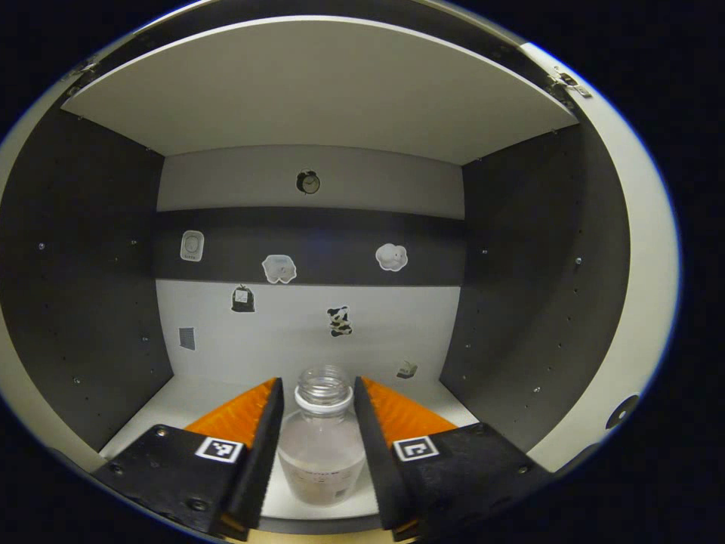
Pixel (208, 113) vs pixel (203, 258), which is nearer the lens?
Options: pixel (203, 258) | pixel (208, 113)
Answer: pixel (208, 113)
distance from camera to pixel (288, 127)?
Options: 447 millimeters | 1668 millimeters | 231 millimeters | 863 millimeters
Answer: 231 millimeters
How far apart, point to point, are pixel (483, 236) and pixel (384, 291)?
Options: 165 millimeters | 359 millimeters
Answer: 165 millimeters
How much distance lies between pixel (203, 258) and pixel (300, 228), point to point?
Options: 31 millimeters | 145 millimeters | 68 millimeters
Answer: 145 millimeters
